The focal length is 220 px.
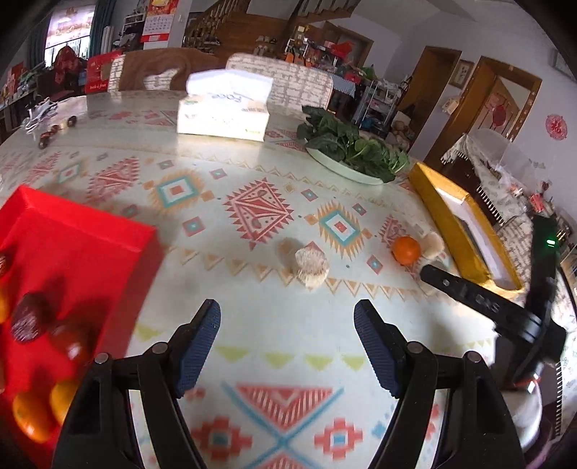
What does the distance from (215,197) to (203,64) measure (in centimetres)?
71.7

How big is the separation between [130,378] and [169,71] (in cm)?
89.9

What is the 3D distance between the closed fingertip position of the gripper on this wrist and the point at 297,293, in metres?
0.046

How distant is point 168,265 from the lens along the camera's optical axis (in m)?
0.155

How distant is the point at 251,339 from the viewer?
14.1 cm

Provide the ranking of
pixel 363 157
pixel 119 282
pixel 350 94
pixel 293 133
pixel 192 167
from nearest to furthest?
1. pixel 119 282
2. pixel 192 167
3. pixel 363 157
4. pixel 293 133
5. pixel 350 94

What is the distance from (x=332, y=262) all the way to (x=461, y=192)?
518 mm

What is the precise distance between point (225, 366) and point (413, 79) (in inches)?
163.56

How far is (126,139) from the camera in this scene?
24.8cm

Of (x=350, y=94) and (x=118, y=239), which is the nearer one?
(x=118, y=239)

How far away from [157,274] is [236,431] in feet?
0.409

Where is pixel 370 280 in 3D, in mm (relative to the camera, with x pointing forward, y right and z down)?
(205, 81, 37)

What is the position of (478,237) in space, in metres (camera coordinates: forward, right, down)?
(0.388, 0.459, -0.015)

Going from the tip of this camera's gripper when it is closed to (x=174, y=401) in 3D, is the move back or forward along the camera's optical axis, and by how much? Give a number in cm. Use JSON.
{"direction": "back", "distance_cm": 8.3}

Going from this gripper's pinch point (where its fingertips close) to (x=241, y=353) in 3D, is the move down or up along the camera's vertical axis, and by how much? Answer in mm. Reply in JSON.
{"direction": "down", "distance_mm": 38}

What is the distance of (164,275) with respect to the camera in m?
0.149

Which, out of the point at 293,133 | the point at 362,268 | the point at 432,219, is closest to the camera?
the point at 362,268

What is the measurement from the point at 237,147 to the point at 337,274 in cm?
22.8

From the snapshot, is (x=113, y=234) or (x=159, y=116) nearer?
(x=113, y=234)

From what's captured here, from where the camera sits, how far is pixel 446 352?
0.560ft

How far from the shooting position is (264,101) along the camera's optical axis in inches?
11.75

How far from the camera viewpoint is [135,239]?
140 millimetres

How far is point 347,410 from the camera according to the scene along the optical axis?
12.1 centimetres

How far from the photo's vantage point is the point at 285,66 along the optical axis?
61.4 centimetres

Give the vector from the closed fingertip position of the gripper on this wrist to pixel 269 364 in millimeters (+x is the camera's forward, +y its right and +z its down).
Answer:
(1, -12, 46)

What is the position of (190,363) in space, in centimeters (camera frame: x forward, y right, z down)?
(7.0, -3.7, 4.6)
